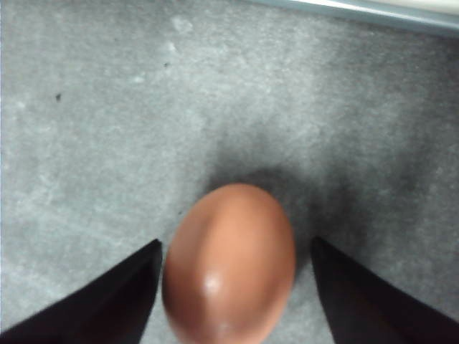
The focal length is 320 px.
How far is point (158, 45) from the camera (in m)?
0.145
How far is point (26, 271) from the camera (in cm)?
15.5
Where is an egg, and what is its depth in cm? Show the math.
Location: (228, 274)
Edges: (165, 263), (294, 263)
Span in pixels = 294 - 165 = 129 px
Physical span ≈ 4.1 cm
Depth = focal length · physical span / span in pixels = 320 · 4.1 / 129 = 10.2 cm
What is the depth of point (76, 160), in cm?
15.2
